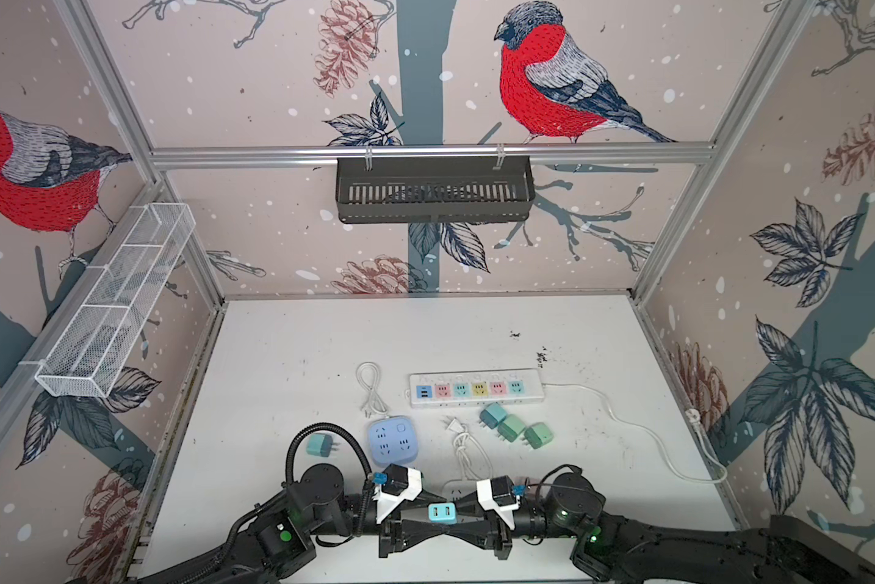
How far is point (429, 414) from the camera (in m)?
0.992
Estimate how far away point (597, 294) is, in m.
1.268
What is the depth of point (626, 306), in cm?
120.9
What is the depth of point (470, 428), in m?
0.971
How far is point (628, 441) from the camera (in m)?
0.952
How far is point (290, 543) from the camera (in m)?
0.595
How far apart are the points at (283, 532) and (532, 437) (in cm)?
55.0
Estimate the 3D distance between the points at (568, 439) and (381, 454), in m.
0.402
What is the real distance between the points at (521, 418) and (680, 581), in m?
0.465
